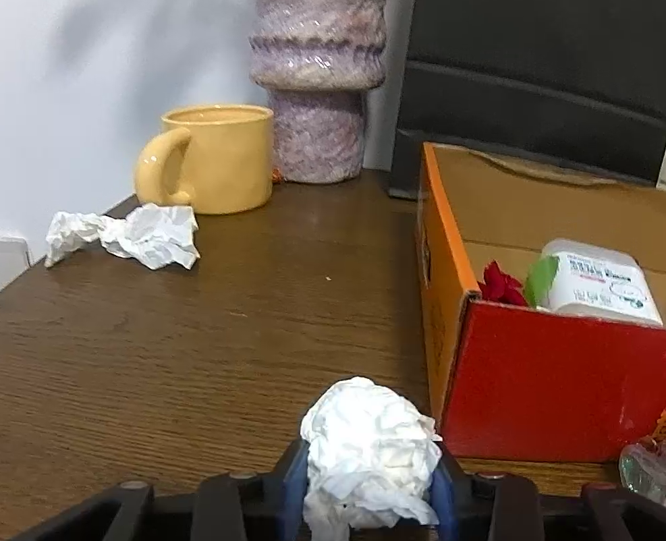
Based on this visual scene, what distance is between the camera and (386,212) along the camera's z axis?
430 millimetres

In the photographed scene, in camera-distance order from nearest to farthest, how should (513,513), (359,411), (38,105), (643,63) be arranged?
1. (513,513)
2. (359,411)
3. (643,63)
4. (38,105)

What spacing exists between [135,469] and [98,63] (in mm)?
593

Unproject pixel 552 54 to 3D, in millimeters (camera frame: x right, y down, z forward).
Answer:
(190, -199, 392)

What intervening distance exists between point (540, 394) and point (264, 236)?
0.250m

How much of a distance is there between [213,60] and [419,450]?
1.823 ft

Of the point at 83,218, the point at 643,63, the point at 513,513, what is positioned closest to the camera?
the point at 513,513

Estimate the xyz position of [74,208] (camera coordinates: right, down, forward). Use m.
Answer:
(-0.386, -0.101, 0.682)

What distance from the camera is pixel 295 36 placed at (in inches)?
16.20

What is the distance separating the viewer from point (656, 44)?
355mm

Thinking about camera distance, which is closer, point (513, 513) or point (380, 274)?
point (513, 513)

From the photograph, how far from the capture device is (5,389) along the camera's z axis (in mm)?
204

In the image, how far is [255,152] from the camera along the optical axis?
399 mm

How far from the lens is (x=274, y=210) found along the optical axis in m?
0.420

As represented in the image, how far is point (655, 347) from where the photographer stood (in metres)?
0.146

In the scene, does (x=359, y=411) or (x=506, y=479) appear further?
(x=359, y=411)

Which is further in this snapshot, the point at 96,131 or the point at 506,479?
the point at 96,131

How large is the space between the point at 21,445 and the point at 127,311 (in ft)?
0.351

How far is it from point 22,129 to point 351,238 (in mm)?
586

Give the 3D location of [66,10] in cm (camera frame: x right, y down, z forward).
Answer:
(-36.6, -36.4, 55.4)

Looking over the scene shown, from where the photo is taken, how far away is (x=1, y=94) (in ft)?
2.031

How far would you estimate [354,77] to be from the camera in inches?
17.16

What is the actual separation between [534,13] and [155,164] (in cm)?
34.1
